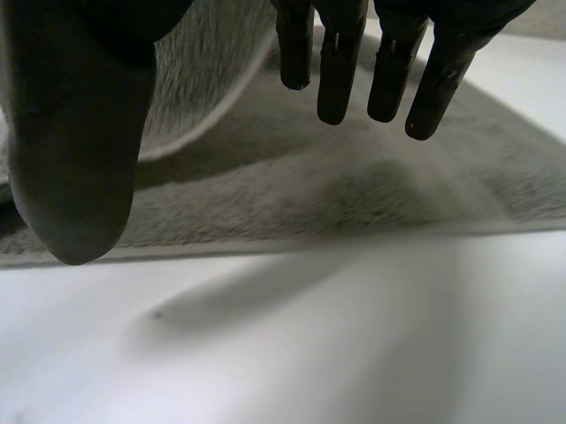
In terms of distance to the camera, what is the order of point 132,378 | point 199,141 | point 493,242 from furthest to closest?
1. point 199,141
2. point 493,242
3. point 132,378

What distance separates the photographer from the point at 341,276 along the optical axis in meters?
0.14

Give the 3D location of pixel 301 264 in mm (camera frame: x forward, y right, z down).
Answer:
(146, 9, 23)

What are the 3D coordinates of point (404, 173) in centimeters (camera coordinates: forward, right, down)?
(19.9, 7.1, -2.0)

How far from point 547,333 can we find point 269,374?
9.7 cm

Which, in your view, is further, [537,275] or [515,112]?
[515,112]

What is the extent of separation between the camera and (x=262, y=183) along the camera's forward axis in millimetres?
190

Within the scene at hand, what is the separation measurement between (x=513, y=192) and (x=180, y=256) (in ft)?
0.56

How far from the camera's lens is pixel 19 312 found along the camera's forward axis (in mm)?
130

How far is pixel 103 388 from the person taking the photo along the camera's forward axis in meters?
0.11

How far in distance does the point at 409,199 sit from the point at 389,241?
0.117 feet

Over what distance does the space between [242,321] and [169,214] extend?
0.07 meters

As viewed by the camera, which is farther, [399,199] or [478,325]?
[399,199]

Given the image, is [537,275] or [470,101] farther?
[470,101]

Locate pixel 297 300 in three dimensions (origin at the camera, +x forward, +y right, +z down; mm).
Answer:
(133, 7, 35)

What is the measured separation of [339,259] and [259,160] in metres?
0.09

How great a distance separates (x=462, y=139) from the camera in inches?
9.07

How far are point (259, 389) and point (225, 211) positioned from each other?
0.09 meters

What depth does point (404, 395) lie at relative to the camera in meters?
0.11

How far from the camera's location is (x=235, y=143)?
0.23 metres

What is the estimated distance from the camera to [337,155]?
0.21m

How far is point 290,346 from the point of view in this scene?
11.8 centimetres

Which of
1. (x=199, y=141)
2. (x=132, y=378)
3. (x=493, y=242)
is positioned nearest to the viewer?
(x=132, y=378)
